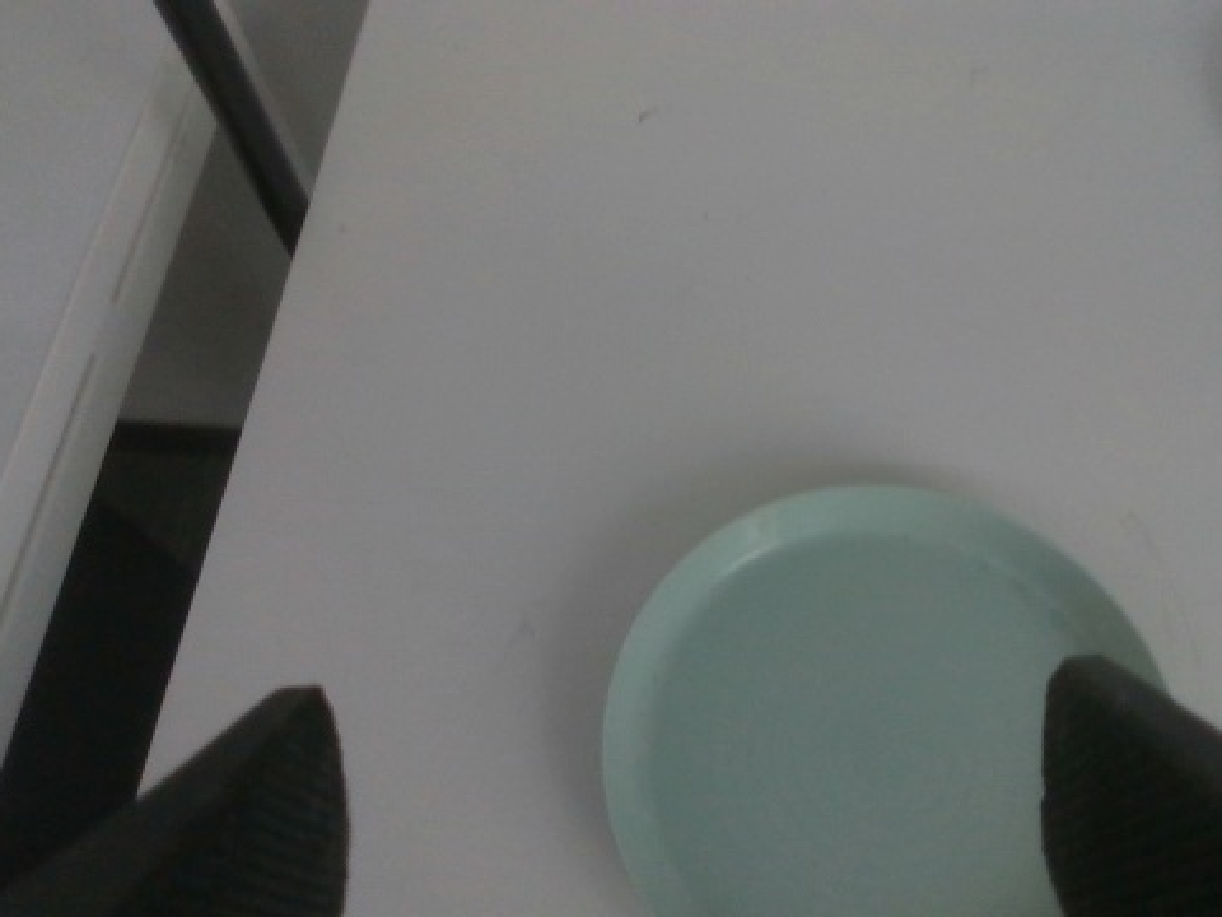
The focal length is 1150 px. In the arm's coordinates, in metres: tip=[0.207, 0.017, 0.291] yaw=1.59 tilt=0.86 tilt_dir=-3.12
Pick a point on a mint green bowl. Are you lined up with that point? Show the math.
Mint green bowl: at (871, 701)
Where the gripper would land, going straight down: below the image
Error right in the image ≈ 0.055 m
Error up in the image ≈ 0.074 m
Image right, in the arm's axes = (cos(yaw), sin(yaw)) = (cos(1.59), sin(1.59)) = (-0.019, 1.000)
Image up, in the arm's axes = (-sin(yaw), cos(yaw)) = (-1.000, -0.019)
Move = error right · image right + error up · image up = 0.055 · (-0.019, 1.000) + 0.074 · (-1.000, -0.019) = (-0.075, 0.054) m
Target = tip + move = (0.207, 0.017) + (-0.075, 0.054) = (0.132, 0.071) m
Length of the move = √((-0.075)² + 0.054²) = 0.092 m
Lined up (within 0.02 m)? 0.092 ≥ 0.02, so no
